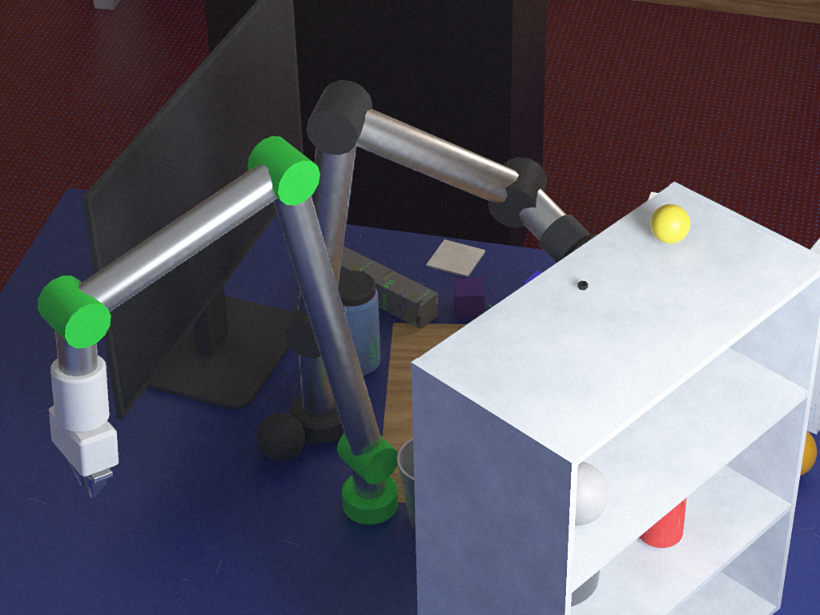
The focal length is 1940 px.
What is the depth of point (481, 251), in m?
2.981
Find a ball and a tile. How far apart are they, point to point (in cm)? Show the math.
Ball: at (280, 436), depth ≈ 259.3 cm
Tile: at (456, 258), depth ≈ 296.9 cm
Offset across the image ≈ 34.8 cm
Depth offset = 296.9 - 259.3 = 37.6 cm
Distance = √(offset across the image² + depth offset²) = √(34.8² + 37.6²) = 51.2 cm
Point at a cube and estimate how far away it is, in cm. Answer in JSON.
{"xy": [468, 298], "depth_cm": 283.8}
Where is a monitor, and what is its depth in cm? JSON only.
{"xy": [172, 183], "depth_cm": 251.4}
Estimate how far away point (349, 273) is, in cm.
271.7
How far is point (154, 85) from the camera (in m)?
4.859
